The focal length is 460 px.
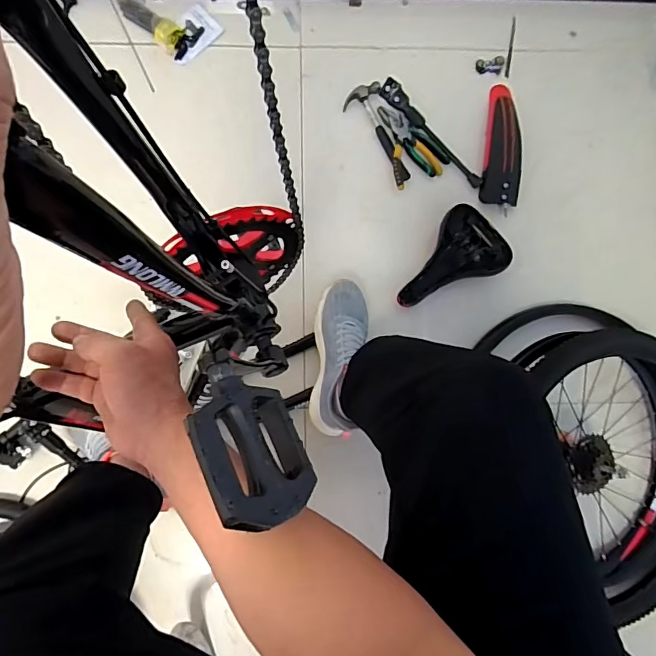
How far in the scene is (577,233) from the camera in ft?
3.470

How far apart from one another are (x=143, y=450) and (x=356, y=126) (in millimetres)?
847

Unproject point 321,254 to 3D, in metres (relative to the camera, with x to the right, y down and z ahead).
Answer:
(-0.014, -0.150, 0.950)

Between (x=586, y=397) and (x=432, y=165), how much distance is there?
0.548m

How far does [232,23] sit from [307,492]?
1.053 meters

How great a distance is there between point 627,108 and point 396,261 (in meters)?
0.581

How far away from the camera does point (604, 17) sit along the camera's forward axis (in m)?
1.035

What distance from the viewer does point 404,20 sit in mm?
1044

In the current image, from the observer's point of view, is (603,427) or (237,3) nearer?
(603,427)

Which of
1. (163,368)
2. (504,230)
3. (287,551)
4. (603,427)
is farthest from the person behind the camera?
(504,230)

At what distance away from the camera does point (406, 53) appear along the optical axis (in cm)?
103.7

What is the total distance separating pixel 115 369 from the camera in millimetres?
344

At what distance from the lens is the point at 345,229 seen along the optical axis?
95.3 cm

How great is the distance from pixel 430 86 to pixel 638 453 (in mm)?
902

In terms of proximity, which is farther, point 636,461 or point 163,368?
point 636,461

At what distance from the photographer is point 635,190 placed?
3.196ft

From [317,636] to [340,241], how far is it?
0.766 m

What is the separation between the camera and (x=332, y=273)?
37.00 inches

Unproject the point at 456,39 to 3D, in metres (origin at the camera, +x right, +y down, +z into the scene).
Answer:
(0.279, -0.631, 1.040)

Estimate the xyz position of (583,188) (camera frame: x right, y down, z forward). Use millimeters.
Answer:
(547, -298, 1015)

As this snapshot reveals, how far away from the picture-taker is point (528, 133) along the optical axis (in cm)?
105.4

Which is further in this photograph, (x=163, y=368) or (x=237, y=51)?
(x=237, y=51)

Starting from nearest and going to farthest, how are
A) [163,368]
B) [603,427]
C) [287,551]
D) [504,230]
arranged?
[287,551], [163,368], [603,427], [504,230]
